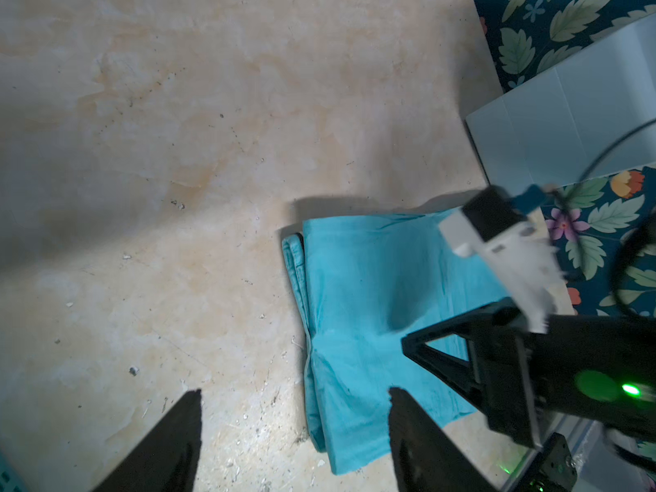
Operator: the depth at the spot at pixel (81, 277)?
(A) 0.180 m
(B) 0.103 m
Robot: (A) 0.180 m
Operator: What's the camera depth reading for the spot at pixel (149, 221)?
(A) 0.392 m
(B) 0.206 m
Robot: (B) 0.206 m
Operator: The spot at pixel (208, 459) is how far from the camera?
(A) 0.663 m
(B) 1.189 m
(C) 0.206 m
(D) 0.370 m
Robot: (C) 0.206 m
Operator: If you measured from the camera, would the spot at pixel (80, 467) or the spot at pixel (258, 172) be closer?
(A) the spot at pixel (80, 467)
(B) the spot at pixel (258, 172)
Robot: (A) the spot at pixel (80, 467)
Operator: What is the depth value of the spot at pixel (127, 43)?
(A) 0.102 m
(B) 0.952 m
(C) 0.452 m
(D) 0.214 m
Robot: (D) 0.214 m
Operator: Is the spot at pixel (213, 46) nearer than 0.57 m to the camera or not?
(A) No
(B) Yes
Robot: (B) Yes
